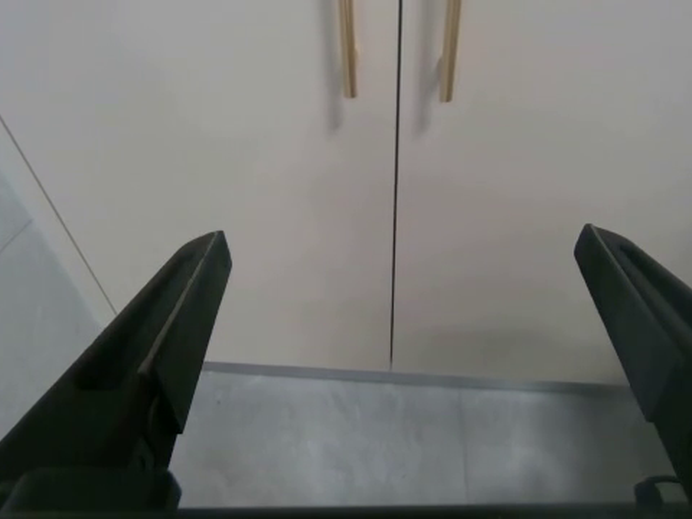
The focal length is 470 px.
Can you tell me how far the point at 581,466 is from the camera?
67.5cm

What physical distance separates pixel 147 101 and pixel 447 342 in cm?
44.1

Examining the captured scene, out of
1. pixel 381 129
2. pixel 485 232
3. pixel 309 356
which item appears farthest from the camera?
pixel 309 356

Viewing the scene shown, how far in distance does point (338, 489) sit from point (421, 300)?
0.316m

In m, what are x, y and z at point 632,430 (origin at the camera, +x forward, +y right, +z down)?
(0.707, 0.447, 0.267)

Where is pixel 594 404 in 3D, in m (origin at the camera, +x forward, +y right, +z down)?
(0.737, 0.402, 0.234)

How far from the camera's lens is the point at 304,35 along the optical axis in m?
0.373

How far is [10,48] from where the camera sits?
0.411 meters

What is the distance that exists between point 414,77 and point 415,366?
0.411 metres

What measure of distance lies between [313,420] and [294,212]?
0.385 meters

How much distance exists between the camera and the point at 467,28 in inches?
13.96

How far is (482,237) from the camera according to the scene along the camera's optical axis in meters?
0.493

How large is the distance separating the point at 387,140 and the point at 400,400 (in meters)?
0.467

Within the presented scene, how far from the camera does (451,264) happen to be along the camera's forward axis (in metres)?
0.524

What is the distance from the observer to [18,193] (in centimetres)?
52.2

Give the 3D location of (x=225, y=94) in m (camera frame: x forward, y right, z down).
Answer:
(0.415, -0.104, -0.143)

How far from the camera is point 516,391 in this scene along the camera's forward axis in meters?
0.754

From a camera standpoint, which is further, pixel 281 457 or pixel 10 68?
pixel 281 457

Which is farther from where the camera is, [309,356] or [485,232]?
[309,356]

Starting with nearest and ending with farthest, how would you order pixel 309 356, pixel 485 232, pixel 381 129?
pixel 381 129 → pixel 485 232 → pixel 309 356

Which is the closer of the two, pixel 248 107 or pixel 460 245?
pixel 248 107

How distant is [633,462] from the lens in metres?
0.675

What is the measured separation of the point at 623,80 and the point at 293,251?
1.159 feet
